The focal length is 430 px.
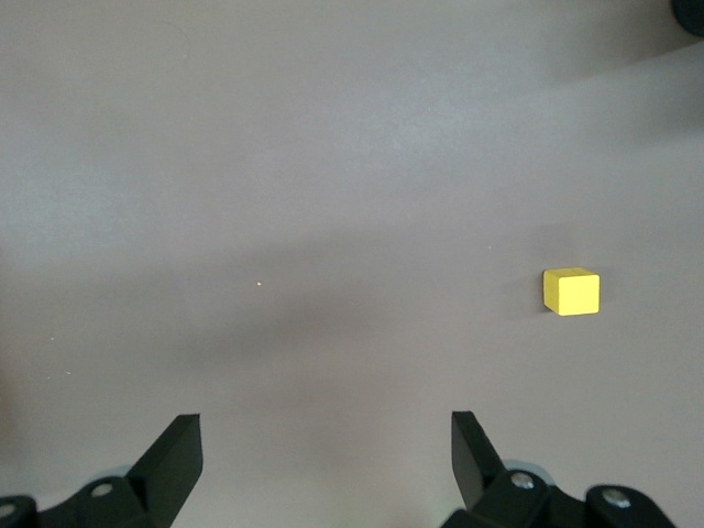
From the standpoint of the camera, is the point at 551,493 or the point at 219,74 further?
the point at 219,74

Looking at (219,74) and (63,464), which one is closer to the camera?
(219,74)

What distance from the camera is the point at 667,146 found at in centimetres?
53.2

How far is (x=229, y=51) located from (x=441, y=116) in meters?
0.275

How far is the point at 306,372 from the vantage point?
1.983 feet

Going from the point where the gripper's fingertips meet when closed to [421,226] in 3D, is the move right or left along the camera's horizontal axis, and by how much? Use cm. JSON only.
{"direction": "right", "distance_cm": 9.9}

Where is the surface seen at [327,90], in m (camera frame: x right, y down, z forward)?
(-0.034, -0.218, 0.528)

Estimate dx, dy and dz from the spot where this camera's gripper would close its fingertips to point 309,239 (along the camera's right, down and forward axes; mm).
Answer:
(-49, -95, 403)

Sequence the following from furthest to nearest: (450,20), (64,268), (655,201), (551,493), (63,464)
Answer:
1. (63,464)
2. (64,268)
3. (655,201)
4. (450,20)
5. (551,493)

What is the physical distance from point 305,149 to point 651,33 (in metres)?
0.440

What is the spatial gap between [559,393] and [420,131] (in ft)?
1.356

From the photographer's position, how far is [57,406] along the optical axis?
0.625 metres

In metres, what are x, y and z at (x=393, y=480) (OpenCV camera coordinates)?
(0.058, 0.323, 0.637)

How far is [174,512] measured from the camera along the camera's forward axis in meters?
0.129

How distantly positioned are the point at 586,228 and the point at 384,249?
26.7 cm

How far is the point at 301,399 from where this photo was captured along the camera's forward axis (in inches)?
24.15

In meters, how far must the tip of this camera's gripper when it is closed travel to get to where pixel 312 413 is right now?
0.481

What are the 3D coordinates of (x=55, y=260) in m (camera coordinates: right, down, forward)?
(-0.411, -0.008, 0.579)

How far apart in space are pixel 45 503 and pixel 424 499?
0.587 metres

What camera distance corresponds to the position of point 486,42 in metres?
0.513

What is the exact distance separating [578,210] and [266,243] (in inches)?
16.17

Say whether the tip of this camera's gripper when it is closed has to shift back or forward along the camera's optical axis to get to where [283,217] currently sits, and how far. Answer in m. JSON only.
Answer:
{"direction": "forward", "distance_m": 0.398}

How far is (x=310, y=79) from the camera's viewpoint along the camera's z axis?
52.6 cm

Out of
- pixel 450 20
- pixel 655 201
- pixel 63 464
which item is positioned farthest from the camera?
pixel 63 464

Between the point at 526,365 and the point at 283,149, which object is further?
the point at 526,365

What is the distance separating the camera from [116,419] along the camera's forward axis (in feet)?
2.057

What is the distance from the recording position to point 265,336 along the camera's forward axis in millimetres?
595
